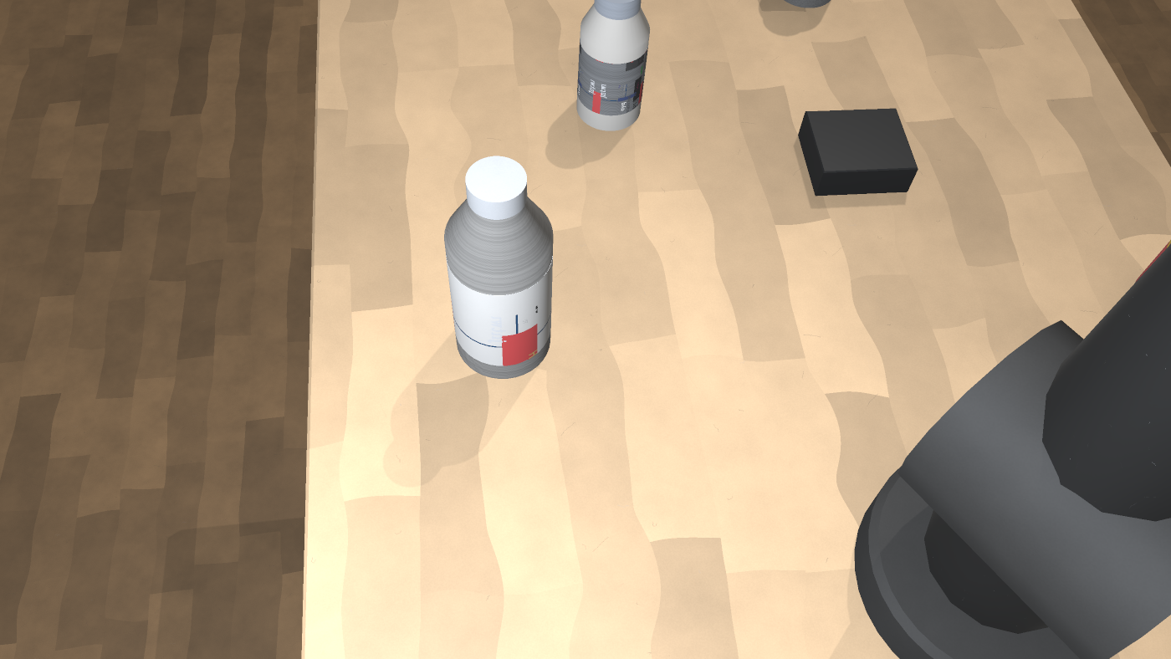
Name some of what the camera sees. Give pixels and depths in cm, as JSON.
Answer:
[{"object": "bottle", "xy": [500, 272], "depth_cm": 50.5}]

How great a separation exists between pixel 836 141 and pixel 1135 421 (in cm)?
35.5

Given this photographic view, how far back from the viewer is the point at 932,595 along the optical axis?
0.49 m

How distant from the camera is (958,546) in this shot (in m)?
0.47

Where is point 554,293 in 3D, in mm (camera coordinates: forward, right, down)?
(626, -20, -22)

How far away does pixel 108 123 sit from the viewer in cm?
166.4

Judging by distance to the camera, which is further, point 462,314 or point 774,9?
point 774,9

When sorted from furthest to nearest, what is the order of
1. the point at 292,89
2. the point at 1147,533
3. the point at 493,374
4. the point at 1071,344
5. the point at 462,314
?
the point at 292,89 > the point at 493,374 > the point at 462,314 > the point at 1071,344 > the point at 1147,533

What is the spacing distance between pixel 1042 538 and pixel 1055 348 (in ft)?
0.26

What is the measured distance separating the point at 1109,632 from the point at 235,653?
3.482ft

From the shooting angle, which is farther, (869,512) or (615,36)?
(615,36)

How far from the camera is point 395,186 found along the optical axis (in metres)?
0.67

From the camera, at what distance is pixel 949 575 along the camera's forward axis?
19.04 inches

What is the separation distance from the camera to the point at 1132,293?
0.37 metres

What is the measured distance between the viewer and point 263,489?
131.9cm

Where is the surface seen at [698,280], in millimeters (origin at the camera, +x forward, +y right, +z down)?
(636, 72, -31)

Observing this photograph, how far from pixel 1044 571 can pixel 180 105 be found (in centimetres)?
162.9

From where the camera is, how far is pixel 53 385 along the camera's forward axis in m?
1.39
